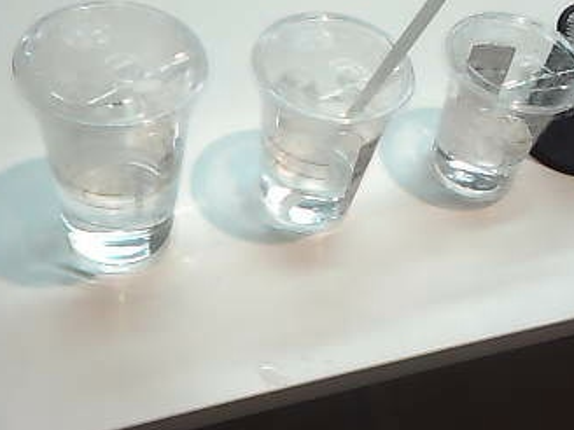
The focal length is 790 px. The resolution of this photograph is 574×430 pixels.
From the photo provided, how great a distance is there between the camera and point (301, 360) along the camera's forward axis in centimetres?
47.7

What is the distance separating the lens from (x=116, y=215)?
0.446 metres

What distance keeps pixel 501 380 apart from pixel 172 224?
0.877 meters

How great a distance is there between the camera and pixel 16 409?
1.435ft

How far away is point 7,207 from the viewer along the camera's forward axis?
0.516 metres

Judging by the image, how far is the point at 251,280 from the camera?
1.659ft

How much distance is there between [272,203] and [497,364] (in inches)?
33.43

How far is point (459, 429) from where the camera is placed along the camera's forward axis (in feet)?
3.897

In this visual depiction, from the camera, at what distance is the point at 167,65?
0.408m

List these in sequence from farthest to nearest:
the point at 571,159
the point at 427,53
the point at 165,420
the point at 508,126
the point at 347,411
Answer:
the point at 347,411 > the point at 427,53 > the point at 571,159 > the point at 508,126 > the point at 165,420

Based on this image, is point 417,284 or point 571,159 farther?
point 571,159

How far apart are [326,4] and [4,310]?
0.382 m

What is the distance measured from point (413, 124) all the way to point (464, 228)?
10.1 cm

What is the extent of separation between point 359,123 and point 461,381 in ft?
2.899

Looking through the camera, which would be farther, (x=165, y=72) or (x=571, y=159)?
(x=571, y=159)

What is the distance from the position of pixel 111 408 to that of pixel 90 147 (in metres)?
0.148

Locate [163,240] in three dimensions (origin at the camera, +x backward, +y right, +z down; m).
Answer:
(-0.502, -0.077, 0.016)

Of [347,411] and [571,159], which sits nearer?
[571,159]

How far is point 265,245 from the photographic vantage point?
52.4 centimetres

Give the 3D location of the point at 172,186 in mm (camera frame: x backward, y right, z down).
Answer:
(-457, -66, -17)

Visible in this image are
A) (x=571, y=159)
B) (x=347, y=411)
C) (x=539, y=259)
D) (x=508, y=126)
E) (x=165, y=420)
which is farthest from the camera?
(x=347, y=411)

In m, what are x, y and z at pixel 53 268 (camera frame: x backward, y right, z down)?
(-0.493, -0.143, 0.032)

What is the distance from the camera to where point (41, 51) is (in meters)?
0.396
